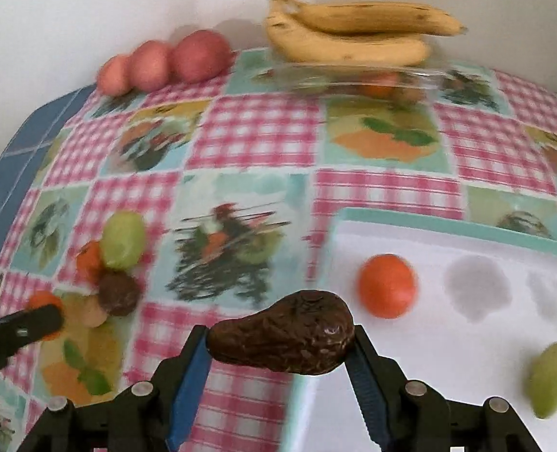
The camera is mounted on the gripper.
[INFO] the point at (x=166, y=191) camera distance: 26.0 cm
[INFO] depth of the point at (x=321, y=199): 22.8 cm
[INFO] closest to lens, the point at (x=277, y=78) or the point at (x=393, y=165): The point at (x=393, y=165)
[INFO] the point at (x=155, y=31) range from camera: 37.6 cm
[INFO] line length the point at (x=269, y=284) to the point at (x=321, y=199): 7.7 cm
